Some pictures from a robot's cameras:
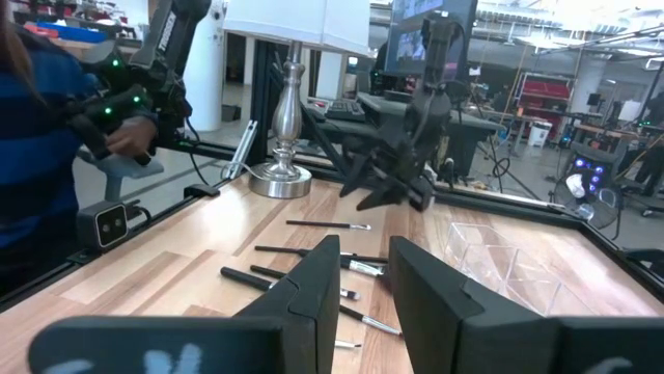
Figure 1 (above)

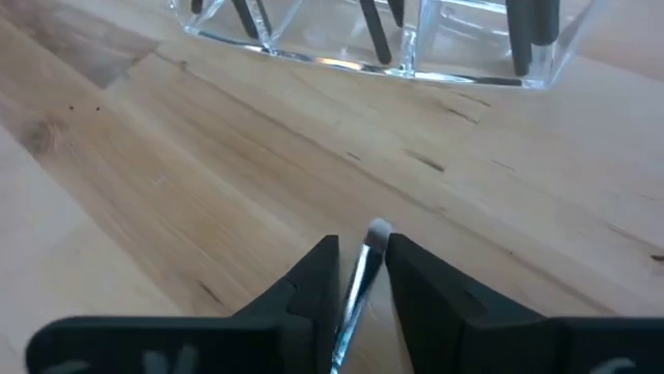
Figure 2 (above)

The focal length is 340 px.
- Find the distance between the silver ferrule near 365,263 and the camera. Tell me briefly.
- Its depth is about 98 mm.
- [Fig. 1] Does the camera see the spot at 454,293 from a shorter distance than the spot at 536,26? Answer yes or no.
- yes
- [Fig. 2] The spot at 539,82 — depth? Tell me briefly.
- It's 121 mm away.
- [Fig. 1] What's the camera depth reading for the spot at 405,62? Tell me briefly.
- About 1364 mm.
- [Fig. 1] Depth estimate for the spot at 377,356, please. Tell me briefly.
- 310 mm, roughly.
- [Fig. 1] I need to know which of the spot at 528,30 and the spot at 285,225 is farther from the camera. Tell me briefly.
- The spot at 528,30, by depth.
